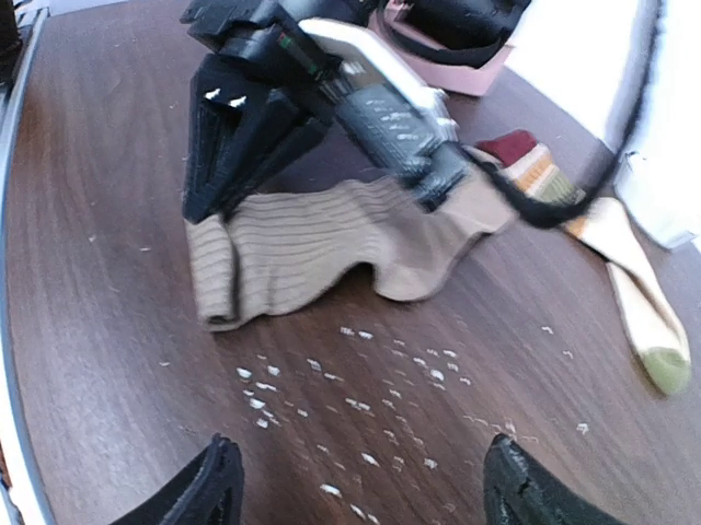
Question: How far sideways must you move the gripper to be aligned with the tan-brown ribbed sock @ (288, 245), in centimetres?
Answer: 3.8 cm to the left

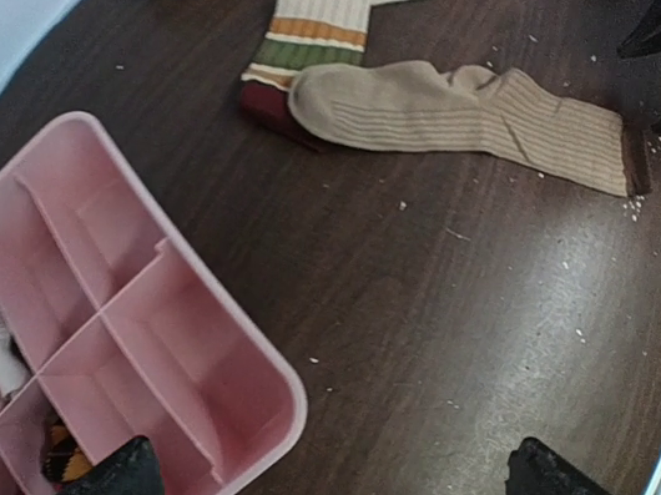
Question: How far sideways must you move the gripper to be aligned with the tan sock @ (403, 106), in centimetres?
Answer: 5.2 cm to the right

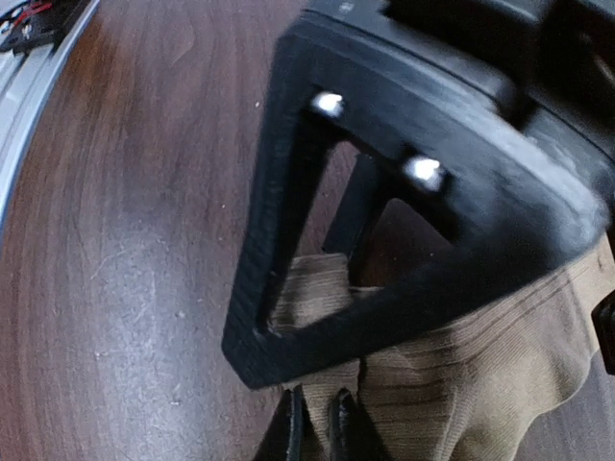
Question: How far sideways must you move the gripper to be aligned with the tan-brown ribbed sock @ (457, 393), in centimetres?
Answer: 5.1 cm to the right

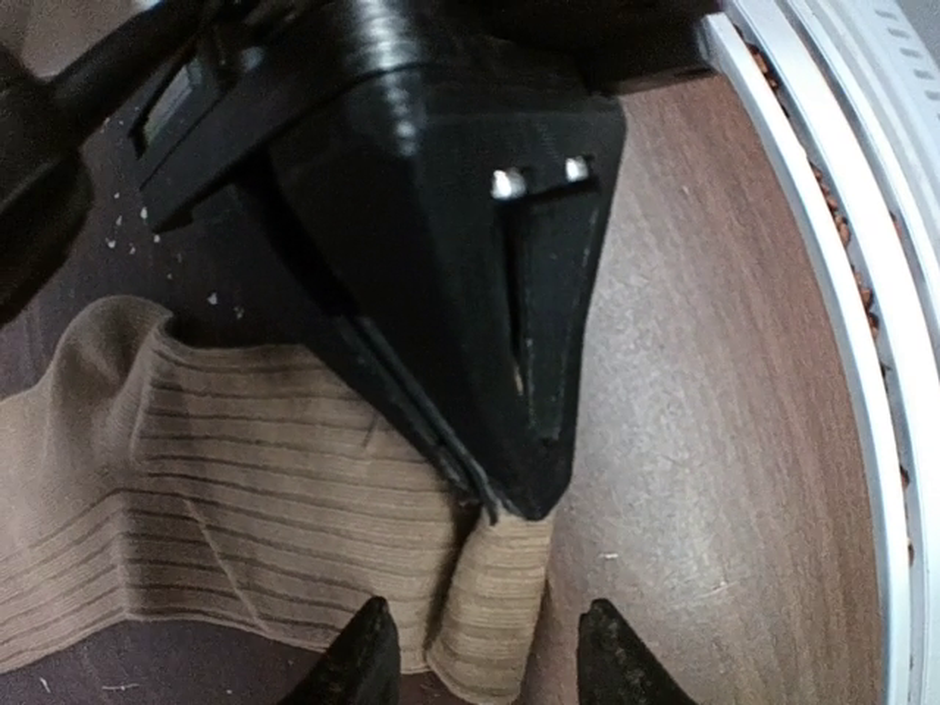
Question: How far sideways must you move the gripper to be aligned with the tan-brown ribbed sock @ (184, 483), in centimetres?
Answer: 7.8 cm to the left

